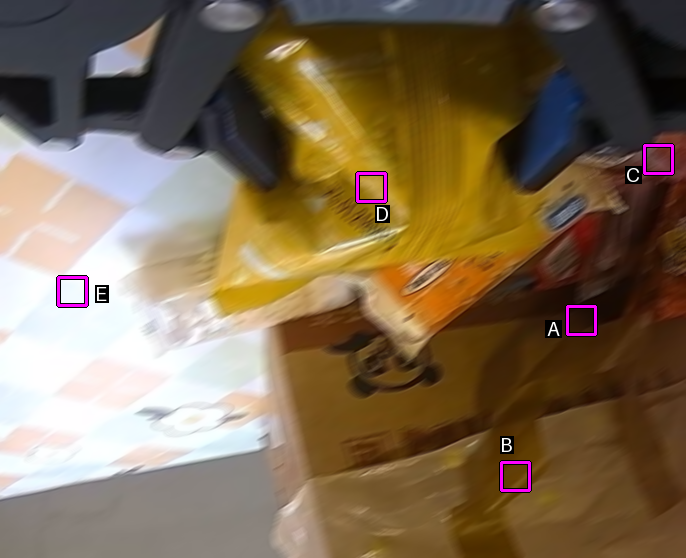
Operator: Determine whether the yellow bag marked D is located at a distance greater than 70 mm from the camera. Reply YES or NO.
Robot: YES.
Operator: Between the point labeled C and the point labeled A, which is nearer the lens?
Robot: point labeled C
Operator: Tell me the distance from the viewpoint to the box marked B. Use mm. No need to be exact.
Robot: 231
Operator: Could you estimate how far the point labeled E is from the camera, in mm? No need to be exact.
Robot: 253
